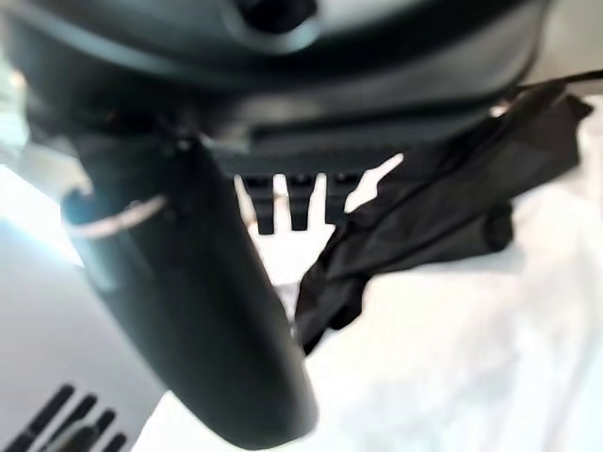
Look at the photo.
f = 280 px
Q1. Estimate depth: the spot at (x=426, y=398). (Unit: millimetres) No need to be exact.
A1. ~281 mm

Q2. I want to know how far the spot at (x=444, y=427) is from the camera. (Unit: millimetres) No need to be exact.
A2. ~277 mm

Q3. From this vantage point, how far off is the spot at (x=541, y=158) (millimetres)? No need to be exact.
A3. ~265 mm

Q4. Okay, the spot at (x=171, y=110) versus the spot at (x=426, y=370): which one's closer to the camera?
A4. the spot at (x=171, y=110)

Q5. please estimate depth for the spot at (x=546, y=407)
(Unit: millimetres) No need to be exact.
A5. ~235 mm

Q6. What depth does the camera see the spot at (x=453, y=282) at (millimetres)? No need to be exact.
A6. ~292 mm

